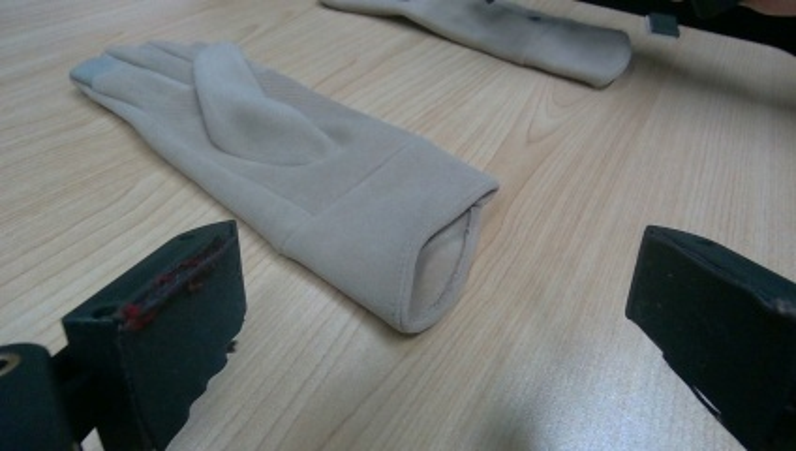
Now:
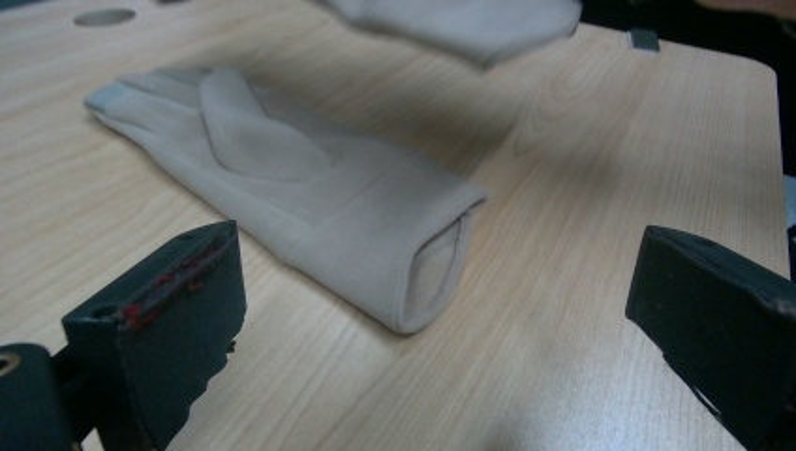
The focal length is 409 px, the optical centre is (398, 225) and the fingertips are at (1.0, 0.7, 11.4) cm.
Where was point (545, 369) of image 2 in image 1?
[559, 374]
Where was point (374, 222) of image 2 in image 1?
[378, 211]
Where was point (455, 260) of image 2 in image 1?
[464, 254]
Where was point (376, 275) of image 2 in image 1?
[379, 269]
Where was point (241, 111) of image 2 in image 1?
[238, 89]
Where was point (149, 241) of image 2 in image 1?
[136, 226]
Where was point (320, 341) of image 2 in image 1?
[317, 338]
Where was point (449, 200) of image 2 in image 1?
[459, 189]
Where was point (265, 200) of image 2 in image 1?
[261, 184]
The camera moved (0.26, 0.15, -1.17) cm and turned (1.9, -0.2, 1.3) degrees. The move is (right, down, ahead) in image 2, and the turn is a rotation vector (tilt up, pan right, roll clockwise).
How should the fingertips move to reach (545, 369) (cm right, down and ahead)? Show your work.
Match in image 1: (559, 374)
Lens distortion: small
Without the rotation = (559, 374) rotated by (-1.9, 0.2, -1.3) degrees = (566, 386)
Disparity in x = 566 − 545 = 21 px
Pixels from centre = 566 − 398 = 168 px
Depth = (focal length × move right − pixels from centre × move ahead) / disparity = (409 × 0.26 − 168 × (-1.17)) / 21 = (106.34 − (-196.56)) / 21 = 302.9 / 21 = 14.4 cm
Right of the camera = (x − centre x) × depth / focal length = (545 − 398) × 14.4 / 409 = 5.2 cm
Down from the camera = (y − centre y) × depth / focal length = (369 − 225) × 14.4 / 409 = 5.1 cm
From the fingertips = (right, down, depth) − fingertips = (5.2, 5.1, 14.4) − (1.0, 0.7, 11.4) = (4.2, 4.4, 3.0) cm
Between the fingers? no
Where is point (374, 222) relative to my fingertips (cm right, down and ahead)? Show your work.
Match in image 1: (378, 211)
Lens distortion: small
Without the rotation = (378, 211) rotated by (-1.9, 0.2, -1.3) degrees = (379, 225)
Disparity in x = 379 − 374 = 5 px, too small to triangulate
Estimated depth ≈ 18.4 cm
Right of the camera = (x − centre x) × depth / focal length = (374 − 398) × 18.4 / 409 = -1.1 cm
Down from the camera = (y − centre y) × depth / focal length = (222 − 225) × 18.4 / 409 = -0.1 cm
From the fingertips = (right, down, depth) − fingertips = (-1.1, -0.1, 18.4) − (1.0, 0.7, 11.4) = (-2.1, -0.8, 7.0) cm
Between the fingers? no
